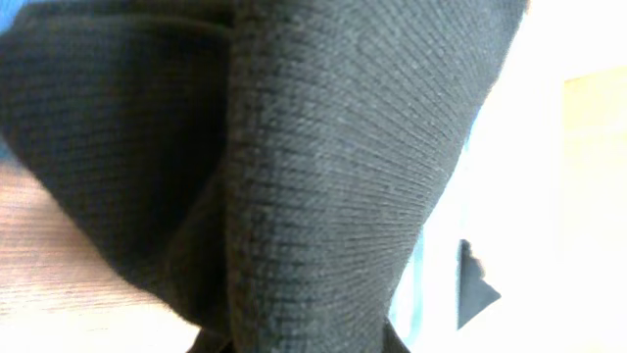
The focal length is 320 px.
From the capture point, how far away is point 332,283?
0.061 meters

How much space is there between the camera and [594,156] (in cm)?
94.2

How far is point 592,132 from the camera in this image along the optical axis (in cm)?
95.0

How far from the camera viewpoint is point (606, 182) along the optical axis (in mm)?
920

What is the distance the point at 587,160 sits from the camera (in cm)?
95.0

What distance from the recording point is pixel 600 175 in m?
0.930
